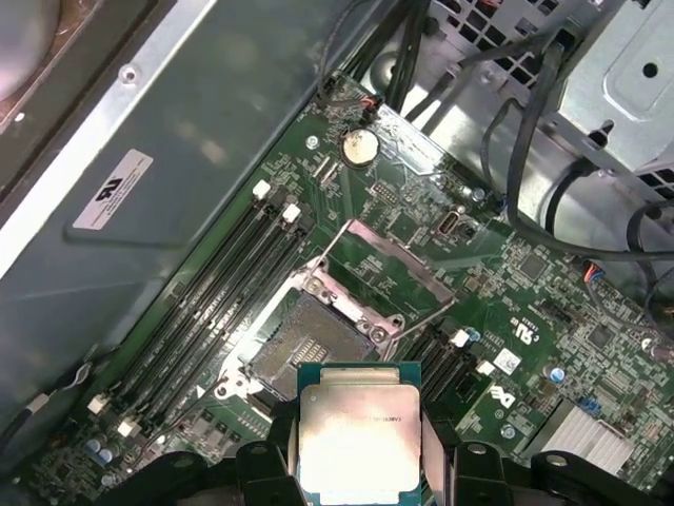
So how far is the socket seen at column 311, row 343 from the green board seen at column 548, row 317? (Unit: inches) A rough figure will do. 6
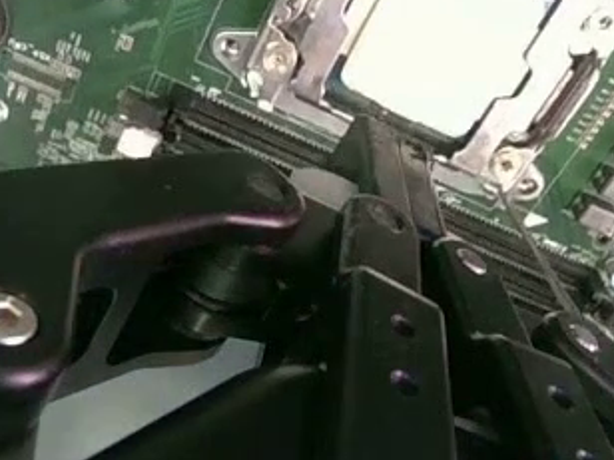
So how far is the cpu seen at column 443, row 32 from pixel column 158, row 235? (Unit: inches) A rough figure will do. 5
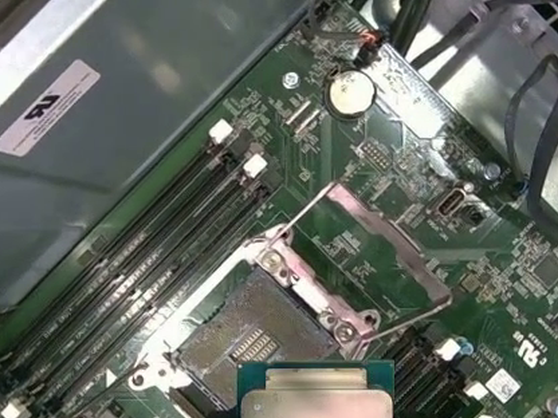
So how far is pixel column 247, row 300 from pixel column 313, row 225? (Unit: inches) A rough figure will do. 2
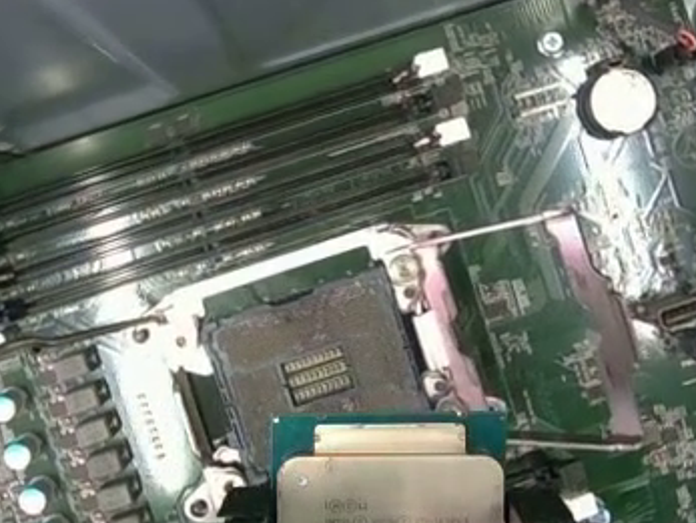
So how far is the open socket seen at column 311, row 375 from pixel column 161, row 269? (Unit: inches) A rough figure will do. 2
